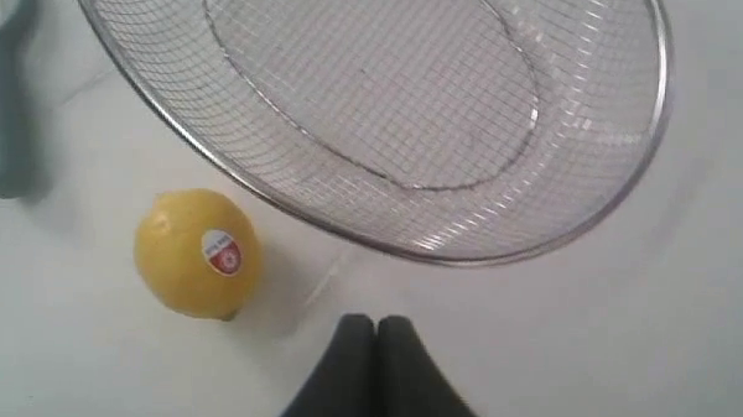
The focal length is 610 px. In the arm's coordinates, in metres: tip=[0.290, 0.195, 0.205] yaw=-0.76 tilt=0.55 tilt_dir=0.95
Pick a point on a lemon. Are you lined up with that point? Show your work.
Lemon: pixel (198, 255)
Where the gripper would land: (395, 337)
Gap right in the image ≈ -0.087 m
Gap up in the image ≈ 0.036 m
Image right, in the arm's axes = (cos(yaw), sin(yaw)) = (cos(-0.76), sin(-0.76)) = (0.725, -0.689)
Image up, in the arm's axes = (-sin(yaw), cos(yaw)) = (0.689, 0.725)
Move = gap right × image right + gap up × image up = -0.087 × (0.725, -0.689) + 0.036 × (0.689, 0.725) = (-0.038, 0.086) m
Target = tip + move = (0.290, 0.195) + (-0.038, 0.086) = (0.252, 0.281) m
Distance to move = √((-0.038)² + 0.086²) = 0.094 m
Lined up (within 0.02 m)? 0.094 ≥ 0.02, so no
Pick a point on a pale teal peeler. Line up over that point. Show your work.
Pale teal peeler: pixel (3, 115)
Where the gripper would land: (395, 337)
Gap right in the image ≈ -0.219 m
Gap up in the image ≈ 0.117 m
Image right, in the arm's axes = (cos(yaw), sin(yaw)) = (cos(-0.76), sin(-0.76)) = (0.725, -0.689)
Image up, in the arm's axes = (-sin(yaw), cos(yaw)) = (0.689, 0.725)
Move = gap right × image right + gap up × image up = -0.219 × (0.725, -0.689) + 0.117 × (0.689, 0.725) = (-0.078, 0.236) m
Target = tip + move = (0.290, 0.195) + (-0.078, 0.236) = (0.212, 0.431) m
Distance to move = √((-0.078)² + 0.236²) = 0.249 m
Lined up before moving (within 0.02 m)? 0.249 ≥ 0.02, so no
